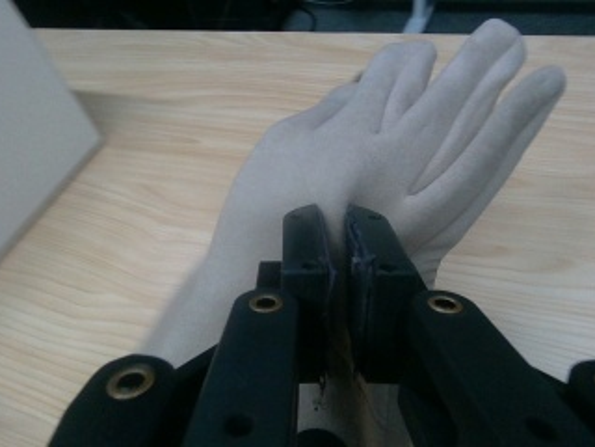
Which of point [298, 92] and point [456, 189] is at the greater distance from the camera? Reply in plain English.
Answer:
Point [298, 92], by depth.
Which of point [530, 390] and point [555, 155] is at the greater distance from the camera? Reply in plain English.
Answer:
Point [555, 155], by depth.
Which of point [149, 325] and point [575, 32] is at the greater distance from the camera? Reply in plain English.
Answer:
Point [575, 32], by depth.
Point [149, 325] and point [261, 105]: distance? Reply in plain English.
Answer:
That's roughly 22.4 centimeters.
